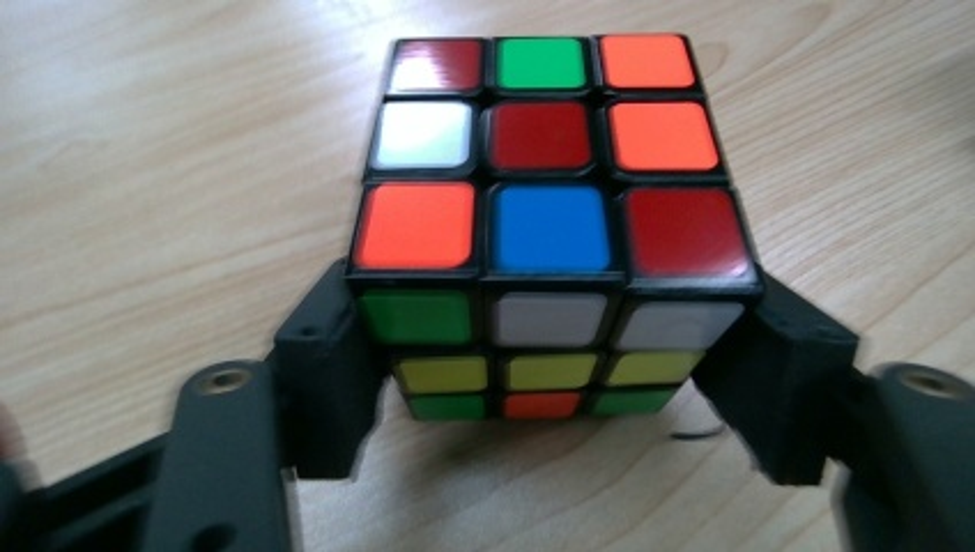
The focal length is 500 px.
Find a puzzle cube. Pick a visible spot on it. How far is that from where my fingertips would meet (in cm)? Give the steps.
Where the fingertips would meet: at (532, 304), depth: about 11.2 cm
Puzzle cube: at (550, 217), depth: about 6.8 cm
Forward = object depth - fingertip depth = 6.8 - 11.2 = -4.4 cm
Right of the fingertips: about -0.2 cm
Down from the fingertips: about -1.4 cm
Total distance = sqrt(forward^2 + right^2 + down^2) = sqrt((-4.4)^2 + (-0.2)^2 + (-1.4)^2) = 4.6 cm
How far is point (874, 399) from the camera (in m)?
0.06
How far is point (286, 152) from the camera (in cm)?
15.8
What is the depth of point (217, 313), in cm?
12.8
